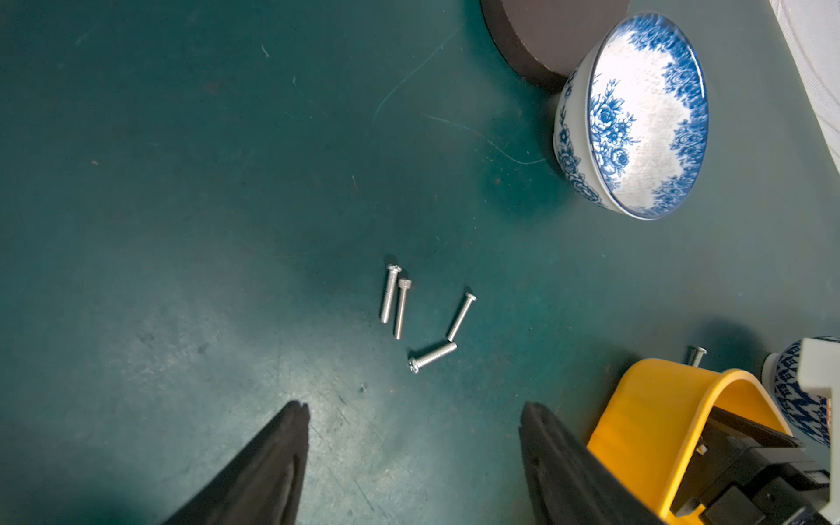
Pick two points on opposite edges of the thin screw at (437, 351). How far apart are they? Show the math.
Actual span ≈ 3.3 cm
Edge pixels: (409, 368), (453, 342)
Span in the image = √((453 − 409)² + (368 − 342)²) = 51 px
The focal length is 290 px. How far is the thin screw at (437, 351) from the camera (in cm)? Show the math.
Depth = focal length × actual span ÷ span in the image = 290 × 3.3 ÷ 51 = 18.8 cm
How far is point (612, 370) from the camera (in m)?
0.251
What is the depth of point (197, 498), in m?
0.060
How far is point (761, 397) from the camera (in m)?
0.224
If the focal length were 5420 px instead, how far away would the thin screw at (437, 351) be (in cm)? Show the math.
Depth = focal length × actual span ÷ span in the image = 5420 × 3.3 ÷ 51 = 350.7 cm
